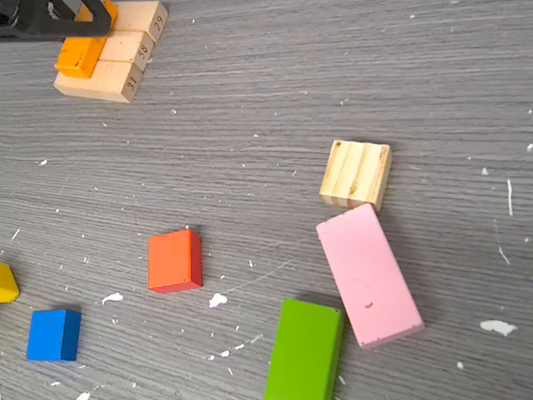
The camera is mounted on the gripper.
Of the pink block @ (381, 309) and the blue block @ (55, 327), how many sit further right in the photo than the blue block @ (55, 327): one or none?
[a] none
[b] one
[b]
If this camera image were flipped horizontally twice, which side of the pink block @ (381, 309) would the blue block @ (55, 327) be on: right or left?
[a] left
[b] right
[a]
